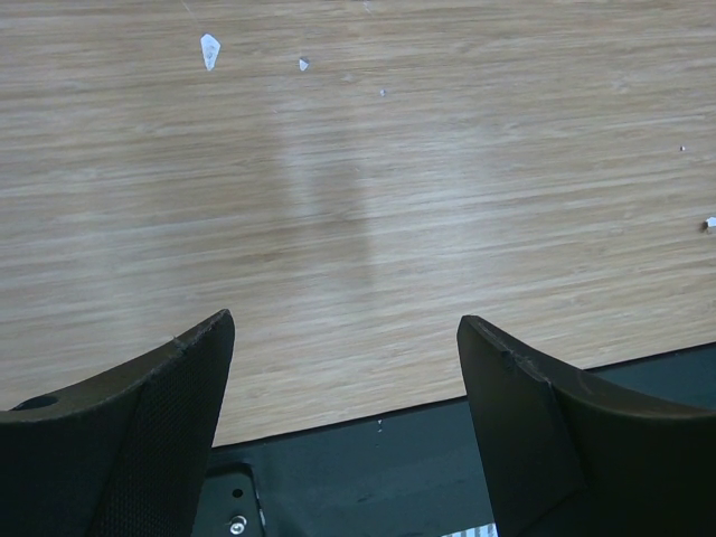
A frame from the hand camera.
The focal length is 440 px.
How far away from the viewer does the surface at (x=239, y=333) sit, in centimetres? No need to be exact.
25
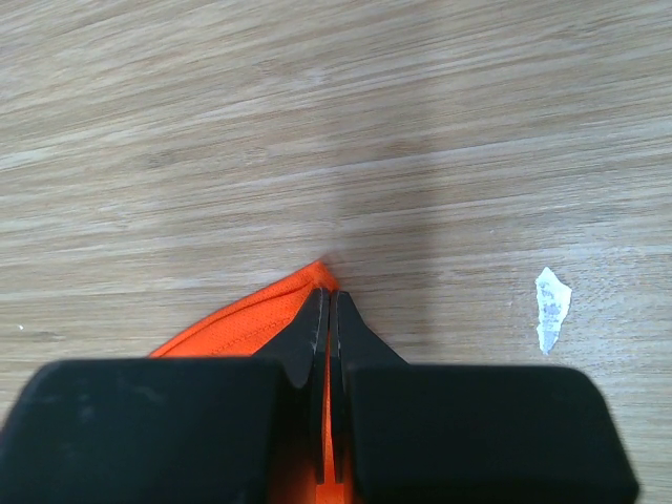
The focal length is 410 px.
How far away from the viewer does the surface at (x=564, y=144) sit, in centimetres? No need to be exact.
12
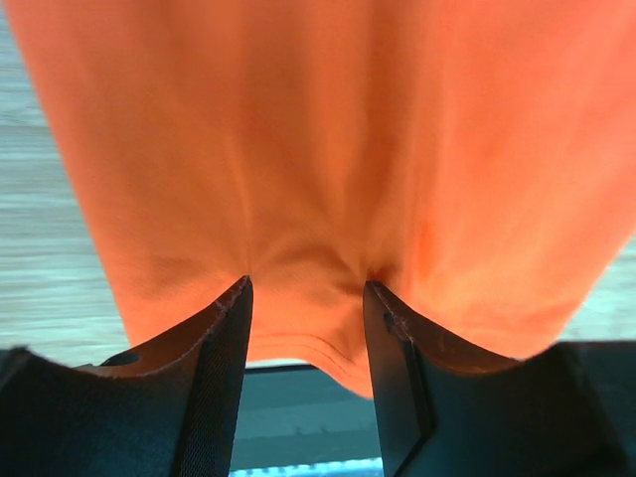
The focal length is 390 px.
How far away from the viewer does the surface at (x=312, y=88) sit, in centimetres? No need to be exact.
12
